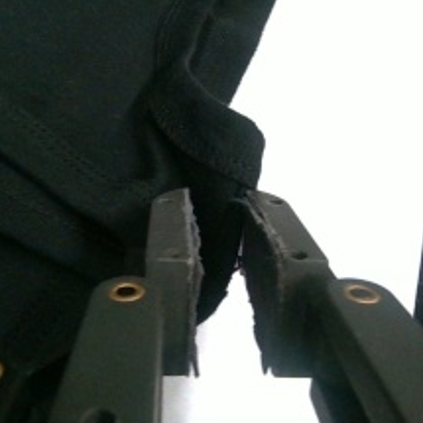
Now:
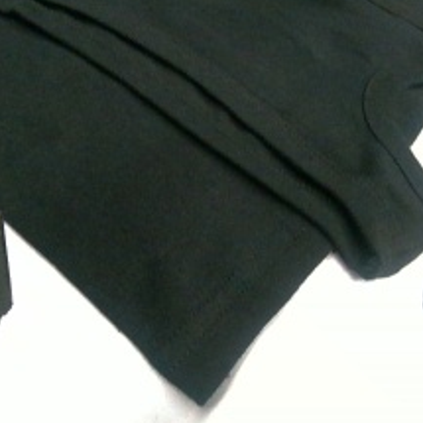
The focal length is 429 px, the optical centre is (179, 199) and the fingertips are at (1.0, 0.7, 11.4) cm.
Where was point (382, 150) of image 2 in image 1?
[155, 141]
